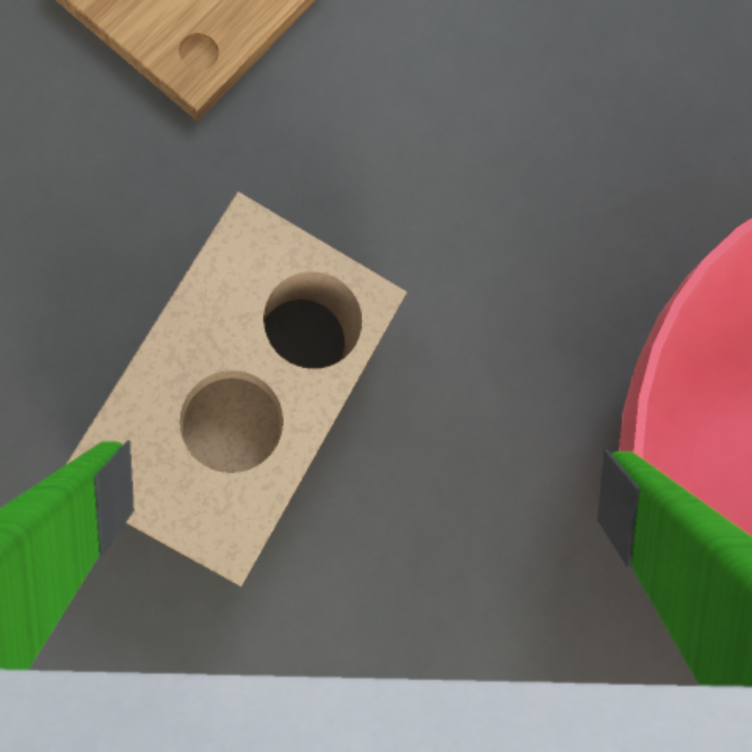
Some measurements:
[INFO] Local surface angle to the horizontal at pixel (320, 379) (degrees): 0°
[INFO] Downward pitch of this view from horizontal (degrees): 77°
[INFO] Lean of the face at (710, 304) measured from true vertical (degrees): 40°
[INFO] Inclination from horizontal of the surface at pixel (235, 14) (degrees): 0°
